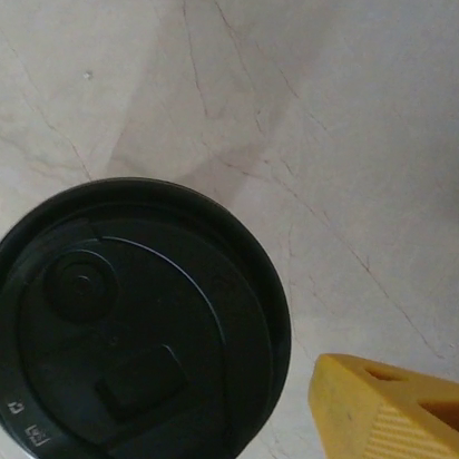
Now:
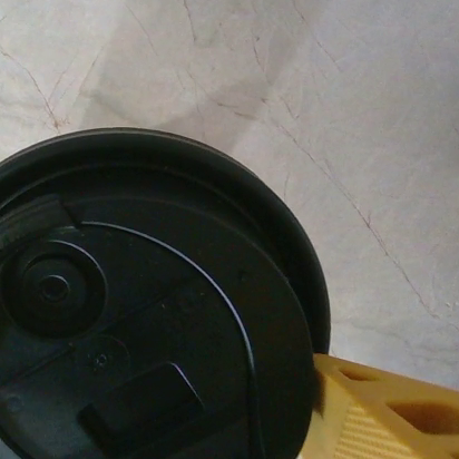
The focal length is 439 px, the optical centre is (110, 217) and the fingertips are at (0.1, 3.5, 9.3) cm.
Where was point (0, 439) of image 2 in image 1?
[35, 403]
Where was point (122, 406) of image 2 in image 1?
[131, 381]
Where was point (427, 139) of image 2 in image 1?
[414, 194]
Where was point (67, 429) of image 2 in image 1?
[85, 397]
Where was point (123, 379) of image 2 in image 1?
[129, 356]
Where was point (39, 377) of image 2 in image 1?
[67, 352]
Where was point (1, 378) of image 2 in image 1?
[39, 353]
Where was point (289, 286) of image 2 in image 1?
[252, 292]
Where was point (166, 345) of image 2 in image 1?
[161, 331]
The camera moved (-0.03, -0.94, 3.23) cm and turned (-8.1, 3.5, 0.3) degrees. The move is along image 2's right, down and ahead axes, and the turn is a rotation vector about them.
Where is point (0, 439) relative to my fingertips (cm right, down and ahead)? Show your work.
Match in image 1: (35, 403)
Lens distortion: small
Without the rotation = (35, 403) rotated by (8.1, -3.5, -0.3) degrees = (12, 336)
Disparity in y = 336 − 439 = -103 px
Pixels from centre = 336 − 217 = 119 px
Depth = (focal length × move down − pixels from centre × move ahead) ÷ disparity = (439 × (-0.94) − 119 × 3.23) ÷ (-103) = (-412.66 − 384.37) ÷ (-103) = -797.03 ÷ (-103) = 7.7 cm
Right of the camera = (x − centre x) × depth ÷ focal length = (0 − 110) × 7.7 ÷ 439 = -1.9 cm
Down from the camera = (y − centre y) × depth ÷ focal length = (439 − 217) × 7.7 ÷ 439 = 3.9 cm
Offset = (right, down, depth) − fingertips = (-1.9, 3.9, 7.7) − (0.1, 3.5, 9.3) = (-2.0, 0.4, -1.6) cm
Between the fingers? maybe
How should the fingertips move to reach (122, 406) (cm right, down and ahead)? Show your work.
Match in image 1: (131, 381)
Lens distortion: small
Without the rotation = (131, 381) rotated by (8.1, -3.5, -0.3) degrees = (104, 313)
Disparity in y = 313 − 406 = -93 px
Pixels from centre = 313 − 217 = 96 px
Depth = (focal length × move down − pixels from centre × move ahead) ÷ disparity = (439 × (-0.94) − 96 × 3.23) ÷ (-93) = (-412.66 − 310.08) ÷ (-93) = -722.74 ÷ (-93) = 7.8 cm
Right of the camera = (x − centre x) × depth ÷ focal length = (122 − 110) × 7.8 ÷ 439 = 0.2 cm
Down from the camera = (y − centre y) × depth ÷ focal length = (406 − 217) × 7.8 ÷ 439 = 3.4 cm
Offset = (right, down, depth) − fingertips = (0.2, 3.4, 7.8) − (0.1, 3.5, 9.3) = (0.1, -0.1, -1.5) cm
Between the fingers? yes
